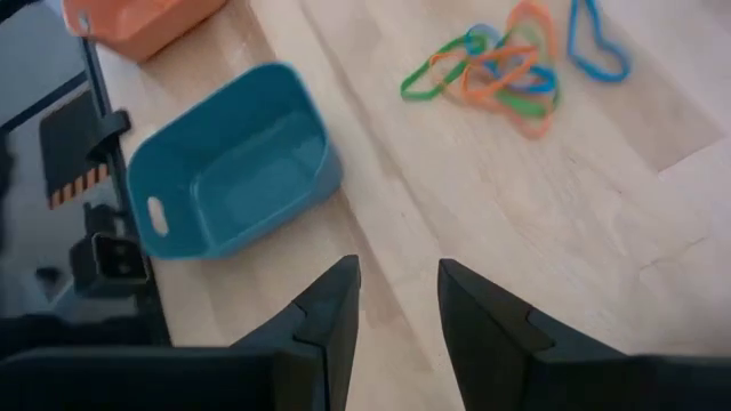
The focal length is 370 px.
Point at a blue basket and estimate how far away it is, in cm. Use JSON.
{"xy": [229, 171], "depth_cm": 32.4}
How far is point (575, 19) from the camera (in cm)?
27.4
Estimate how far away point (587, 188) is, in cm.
24.5
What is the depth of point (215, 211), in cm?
31.8
